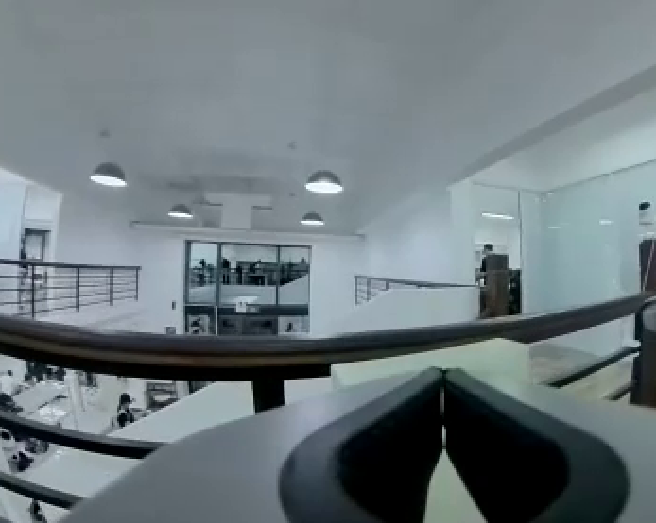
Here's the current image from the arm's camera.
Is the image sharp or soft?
Soft and slightly blurry.
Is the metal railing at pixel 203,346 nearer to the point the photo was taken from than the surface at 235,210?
yes
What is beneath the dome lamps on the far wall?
A large dark-framed window is beneath them on the far wall.
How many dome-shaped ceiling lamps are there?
Four.
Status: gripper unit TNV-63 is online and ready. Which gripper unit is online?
The gripper unit online is TNV-63.
